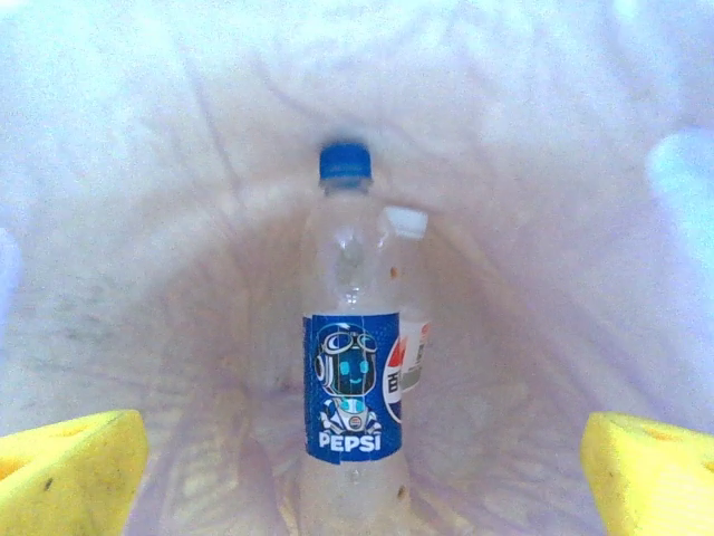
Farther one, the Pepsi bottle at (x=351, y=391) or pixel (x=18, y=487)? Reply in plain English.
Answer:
The Pepsi bottle at (x=351, y=391) is further away.
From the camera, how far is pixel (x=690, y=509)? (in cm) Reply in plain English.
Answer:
Its depth is about 6.3 cm.
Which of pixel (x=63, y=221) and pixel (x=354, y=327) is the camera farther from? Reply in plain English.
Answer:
I'd go with pixel (x=354, y=327).
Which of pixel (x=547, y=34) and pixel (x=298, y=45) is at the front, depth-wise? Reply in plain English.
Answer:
It looks like pixel (x=547, y=34) is nearer.
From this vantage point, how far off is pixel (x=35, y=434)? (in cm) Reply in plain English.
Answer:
Roughly 7.5 cm.
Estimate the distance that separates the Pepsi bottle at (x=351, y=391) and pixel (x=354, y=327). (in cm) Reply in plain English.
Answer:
It comes to 3.3 cm.
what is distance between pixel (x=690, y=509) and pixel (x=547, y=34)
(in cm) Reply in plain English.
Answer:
~15.2 cm
